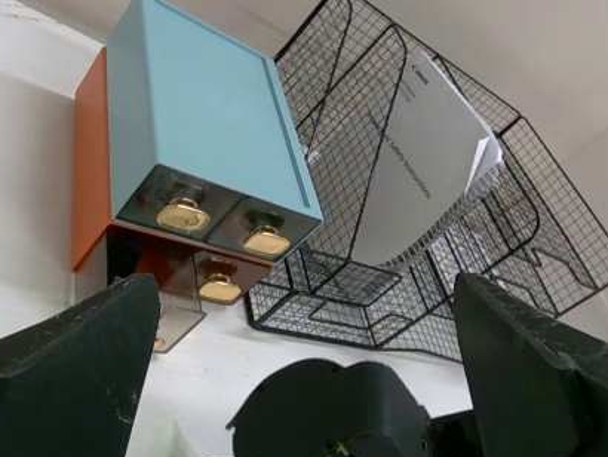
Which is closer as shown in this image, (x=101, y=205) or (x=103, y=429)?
(x=103, y=429)

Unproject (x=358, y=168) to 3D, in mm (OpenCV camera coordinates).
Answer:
(65, -71, 689)

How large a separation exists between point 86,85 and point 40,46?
0.319 feet

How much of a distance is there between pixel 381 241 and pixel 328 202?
0.093 m

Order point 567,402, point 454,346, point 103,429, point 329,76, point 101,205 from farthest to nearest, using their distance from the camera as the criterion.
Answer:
point 454,346
point 329,76
point 101,205
point 103,429
point 567,402

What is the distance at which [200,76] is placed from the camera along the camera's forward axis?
522mm

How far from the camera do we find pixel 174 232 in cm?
46.7

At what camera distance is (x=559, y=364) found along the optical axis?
0.084 metres

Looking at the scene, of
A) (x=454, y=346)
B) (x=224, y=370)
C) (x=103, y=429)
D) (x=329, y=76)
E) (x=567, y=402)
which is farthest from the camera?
(x=454, y=346)

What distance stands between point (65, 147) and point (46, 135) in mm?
20

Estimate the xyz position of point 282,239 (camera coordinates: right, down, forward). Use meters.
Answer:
(-0.018, 0.009, 0.494)

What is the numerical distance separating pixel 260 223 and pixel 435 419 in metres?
0.247

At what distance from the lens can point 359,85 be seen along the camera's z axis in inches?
30.99

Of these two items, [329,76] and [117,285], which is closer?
[117,285]

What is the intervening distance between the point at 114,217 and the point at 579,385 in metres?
0.410

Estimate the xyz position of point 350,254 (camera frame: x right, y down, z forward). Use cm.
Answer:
(5.1, 2.8, 63.0)

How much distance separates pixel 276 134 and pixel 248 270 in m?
0.130

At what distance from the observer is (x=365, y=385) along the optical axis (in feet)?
0.756

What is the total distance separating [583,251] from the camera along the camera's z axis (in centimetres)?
98.7

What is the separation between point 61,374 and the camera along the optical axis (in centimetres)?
9.7

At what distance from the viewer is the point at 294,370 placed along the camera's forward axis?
0.252 metres

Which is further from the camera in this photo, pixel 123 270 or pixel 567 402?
pixel 123 270

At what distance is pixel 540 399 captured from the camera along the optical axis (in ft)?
0.292
